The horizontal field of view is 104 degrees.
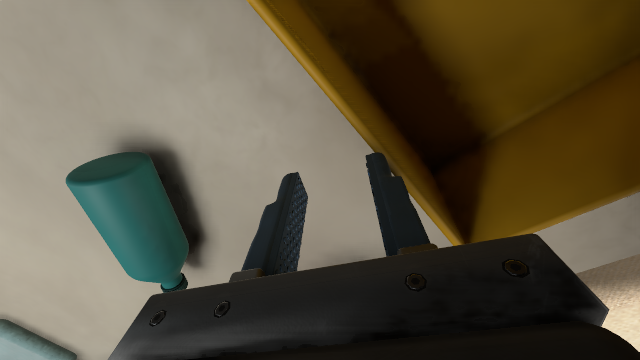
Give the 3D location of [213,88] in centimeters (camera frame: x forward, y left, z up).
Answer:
(26.3, 11.1, 9.5)

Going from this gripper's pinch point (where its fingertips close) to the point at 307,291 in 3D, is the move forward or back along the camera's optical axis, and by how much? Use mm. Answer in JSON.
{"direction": "back", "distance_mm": 90}

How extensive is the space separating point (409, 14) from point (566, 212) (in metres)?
0.18

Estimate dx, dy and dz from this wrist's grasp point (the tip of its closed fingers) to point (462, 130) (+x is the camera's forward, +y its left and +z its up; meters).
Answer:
(0.088, -0.128, 0.046)

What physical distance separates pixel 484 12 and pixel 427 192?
0.15m

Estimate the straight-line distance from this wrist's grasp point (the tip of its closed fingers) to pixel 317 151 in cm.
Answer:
13.3

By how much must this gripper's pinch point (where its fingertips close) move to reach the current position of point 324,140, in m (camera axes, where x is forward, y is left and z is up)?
(0.121, 0.004, 0.041)

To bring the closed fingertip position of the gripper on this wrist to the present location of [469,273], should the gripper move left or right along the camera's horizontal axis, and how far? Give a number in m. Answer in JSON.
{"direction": "right", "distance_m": 0.024}

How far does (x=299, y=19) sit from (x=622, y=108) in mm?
225

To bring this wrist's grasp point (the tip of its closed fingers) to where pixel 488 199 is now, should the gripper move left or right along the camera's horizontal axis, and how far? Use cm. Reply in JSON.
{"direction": "right", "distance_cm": 12.0}

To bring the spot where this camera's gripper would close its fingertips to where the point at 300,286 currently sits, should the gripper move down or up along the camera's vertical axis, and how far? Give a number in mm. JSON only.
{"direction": "down", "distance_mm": 30}

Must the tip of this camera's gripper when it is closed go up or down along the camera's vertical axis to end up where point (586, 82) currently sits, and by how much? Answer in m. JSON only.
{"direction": "up", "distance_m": 0.078}

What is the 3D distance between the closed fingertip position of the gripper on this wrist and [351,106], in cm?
4.2

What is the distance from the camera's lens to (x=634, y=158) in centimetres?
14.4

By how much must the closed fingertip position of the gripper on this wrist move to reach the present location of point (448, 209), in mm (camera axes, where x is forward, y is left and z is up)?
(56, -98, -26)

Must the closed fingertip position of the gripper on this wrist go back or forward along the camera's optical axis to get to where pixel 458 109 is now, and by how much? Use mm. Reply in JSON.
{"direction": "forward", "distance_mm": 79}

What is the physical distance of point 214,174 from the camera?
1.051 feet

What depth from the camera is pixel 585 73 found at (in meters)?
0.20

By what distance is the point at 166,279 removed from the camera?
0.35 m

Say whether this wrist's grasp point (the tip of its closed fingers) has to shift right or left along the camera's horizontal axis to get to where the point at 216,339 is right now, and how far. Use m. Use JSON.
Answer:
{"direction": "left", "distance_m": 0.034}
